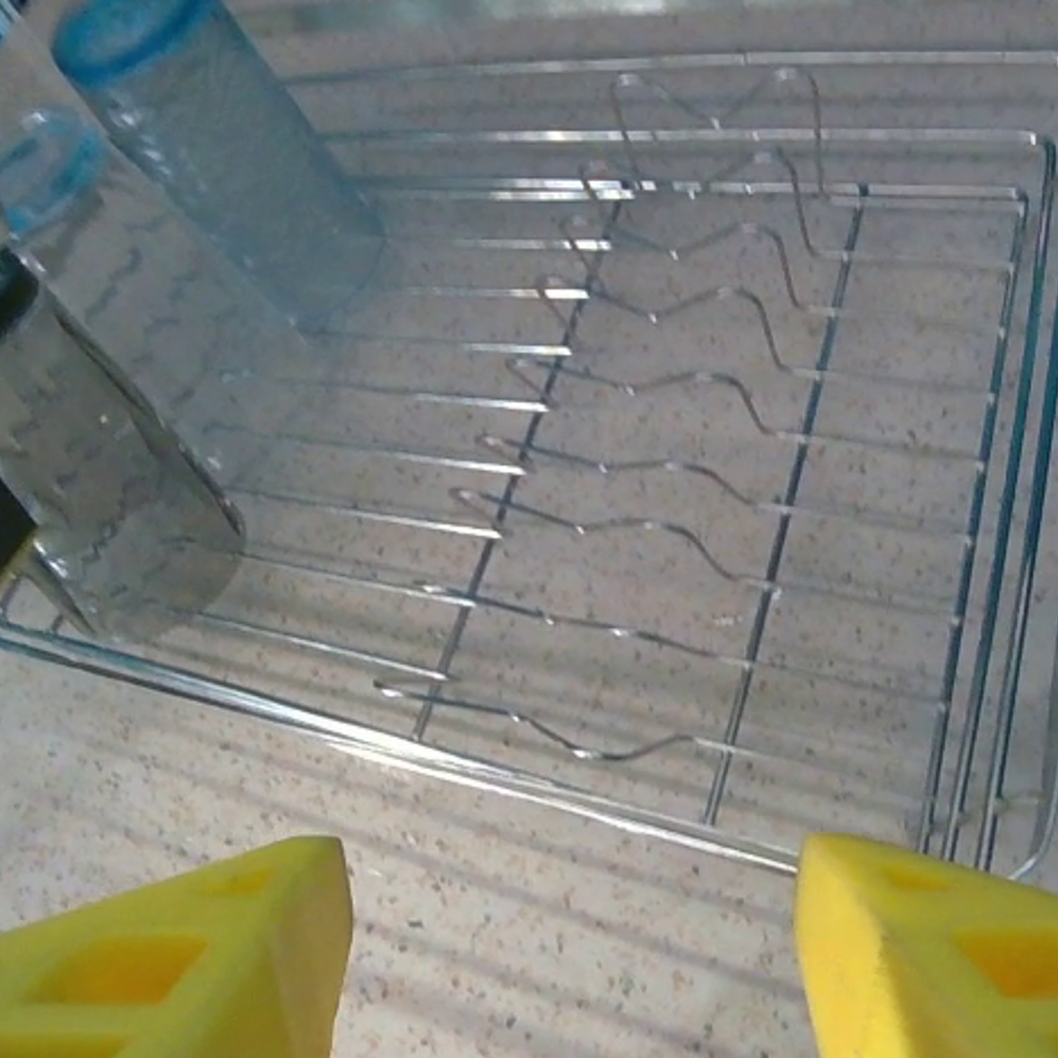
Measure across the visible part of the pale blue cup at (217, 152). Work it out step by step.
True size: about 6.7 cm
Edges: (166, 191), (290, 97)
Size in the image = sqrt((290 - 166)^2 + (191 - 97)^2) = 156 px
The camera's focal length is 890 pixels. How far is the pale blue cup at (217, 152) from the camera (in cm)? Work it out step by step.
Depth = focal length * true size / size in the image = 890 * 6.7 / 156 = 38.2 cm
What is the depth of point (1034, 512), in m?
0.32
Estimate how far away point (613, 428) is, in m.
0.39
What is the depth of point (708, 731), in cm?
32.0
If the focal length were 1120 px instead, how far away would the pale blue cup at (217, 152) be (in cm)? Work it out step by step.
Depth = focal length * true size / size in the image = 1120 * 6.7 / 156 = 48.1 cm
